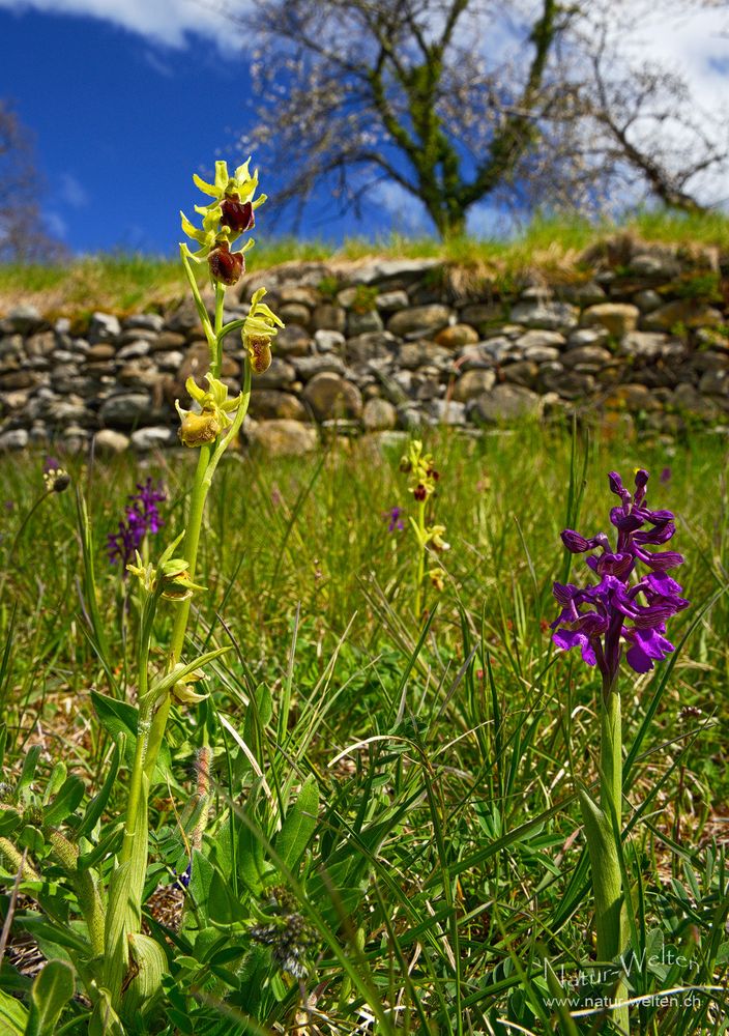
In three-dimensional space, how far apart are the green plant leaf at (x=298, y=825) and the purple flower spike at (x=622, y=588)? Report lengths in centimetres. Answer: 12.5 cm or so.
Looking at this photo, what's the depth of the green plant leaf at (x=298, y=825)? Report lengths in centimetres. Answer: Estimated at 29.2 cm.
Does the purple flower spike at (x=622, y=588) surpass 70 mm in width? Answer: No
